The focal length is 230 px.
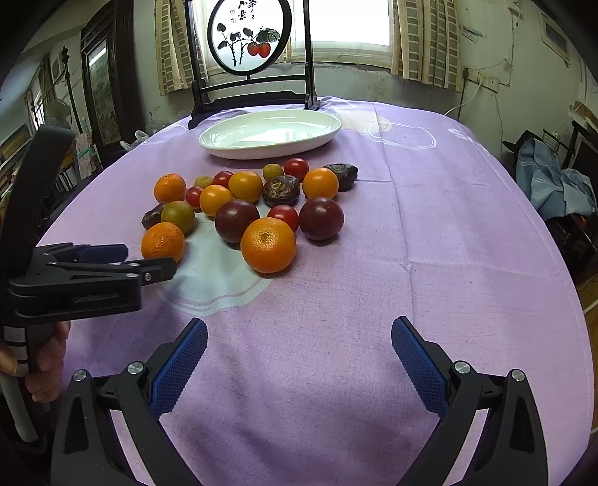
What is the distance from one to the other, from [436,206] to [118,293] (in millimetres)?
300

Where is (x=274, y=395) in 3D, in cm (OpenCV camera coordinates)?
(-1.5, 8.4, 11.9)

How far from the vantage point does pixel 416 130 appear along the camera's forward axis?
0.394 meters

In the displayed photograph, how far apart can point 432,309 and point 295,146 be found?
10.16 inches

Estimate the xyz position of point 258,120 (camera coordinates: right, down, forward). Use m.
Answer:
(-0.093, -0.294, 0.440)

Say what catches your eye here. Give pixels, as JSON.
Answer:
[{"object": "round painted panel", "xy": [249, 36]}]

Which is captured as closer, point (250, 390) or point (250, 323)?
point (250, 390)

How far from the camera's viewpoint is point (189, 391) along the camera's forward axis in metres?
0.118

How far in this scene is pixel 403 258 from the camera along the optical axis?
0.184m

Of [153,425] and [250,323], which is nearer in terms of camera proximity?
[153,425]

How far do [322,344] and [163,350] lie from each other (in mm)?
97

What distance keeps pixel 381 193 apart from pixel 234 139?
30.5cm

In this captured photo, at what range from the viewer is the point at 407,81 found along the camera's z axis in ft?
2.596

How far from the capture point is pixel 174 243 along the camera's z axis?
18.0 cm

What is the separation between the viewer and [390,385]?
11.6 cm

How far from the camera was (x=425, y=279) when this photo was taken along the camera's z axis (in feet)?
0.547

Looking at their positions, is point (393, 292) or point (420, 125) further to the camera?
point (420, 125)

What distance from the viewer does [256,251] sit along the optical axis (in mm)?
166
